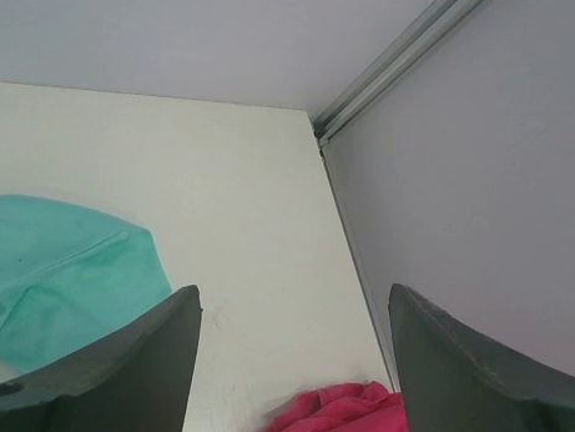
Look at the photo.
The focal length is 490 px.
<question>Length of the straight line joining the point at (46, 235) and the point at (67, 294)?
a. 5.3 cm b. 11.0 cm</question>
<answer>a</answer>
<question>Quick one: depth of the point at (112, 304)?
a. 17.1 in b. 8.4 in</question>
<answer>a</answer>
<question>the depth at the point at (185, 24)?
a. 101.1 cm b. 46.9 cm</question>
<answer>b</answer>
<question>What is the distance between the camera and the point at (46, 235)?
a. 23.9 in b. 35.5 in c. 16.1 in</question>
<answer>c</answer>
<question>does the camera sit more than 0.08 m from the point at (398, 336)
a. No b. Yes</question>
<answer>b</answer>
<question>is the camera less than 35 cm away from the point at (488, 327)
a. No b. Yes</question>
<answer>a</answer>
